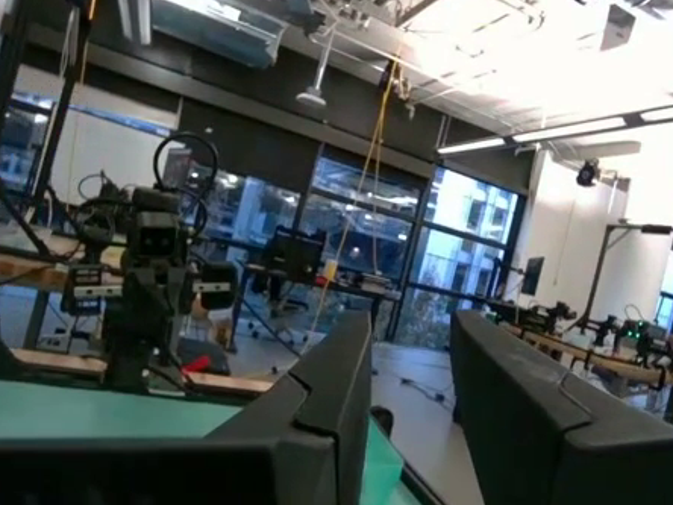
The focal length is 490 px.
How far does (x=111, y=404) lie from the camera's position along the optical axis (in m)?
0.671

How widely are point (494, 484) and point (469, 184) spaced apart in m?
5.505

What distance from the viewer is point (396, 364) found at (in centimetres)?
481.1

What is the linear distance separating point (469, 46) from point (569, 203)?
2198 mm

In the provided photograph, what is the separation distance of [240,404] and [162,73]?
3.857m

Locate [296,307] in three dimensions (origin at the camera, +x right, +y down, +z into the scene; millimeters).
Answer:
(-362, 504, 4613)

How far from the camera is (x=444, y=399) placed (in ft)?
13.479

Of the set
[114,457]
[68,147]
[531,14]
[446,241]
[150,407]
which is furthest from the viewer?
[446,241]

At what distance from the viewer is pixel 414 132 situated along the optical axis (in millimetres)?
5073

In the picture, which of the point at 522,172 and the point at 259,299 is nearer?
the point at 259,299

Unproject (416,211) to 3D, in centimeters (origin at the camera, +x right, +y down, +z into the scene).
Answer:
(84.0, -43.0, 511.7)

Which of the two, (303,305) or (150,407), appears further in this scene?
(303,305)

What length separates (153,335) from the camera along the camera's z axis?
718 millimetres

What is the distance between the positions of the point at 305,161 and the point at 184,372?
3991 mm

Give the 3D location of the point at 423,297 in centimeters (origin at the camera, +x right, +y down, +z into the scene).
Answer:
(93.5, 48.3, 520.5)

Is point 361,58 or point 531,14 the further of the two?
point 361,58

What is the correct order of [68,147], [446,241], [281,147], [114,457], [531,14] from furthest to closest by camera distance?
[446,241] > [281,147] > [68,147] > [531,14] > [114,457]

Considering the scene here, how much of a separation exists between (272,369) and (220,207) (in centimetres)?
151.2

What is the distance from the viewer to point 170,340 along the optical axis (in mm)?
730

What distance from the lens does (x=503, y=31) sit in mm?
3488

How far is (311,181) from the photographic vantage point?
469.1 centimetres

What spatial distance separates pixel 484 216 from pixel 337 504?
221.12 inches

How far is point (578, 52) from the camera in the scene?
3.448 meters
